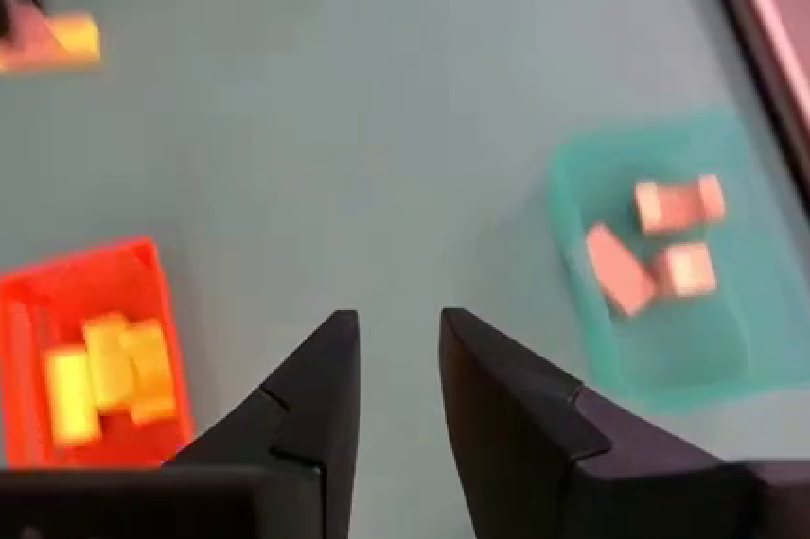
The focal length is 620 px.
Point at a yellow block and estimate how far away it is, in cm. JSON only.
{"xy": [69, 386], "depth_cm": 41.4}
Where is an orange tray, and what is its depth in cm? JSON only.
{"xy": [103, 280], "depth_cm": 43.8}
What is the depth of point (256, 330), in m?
0.451
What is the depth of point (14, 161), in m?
0.498
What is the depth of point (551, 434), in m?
0.064
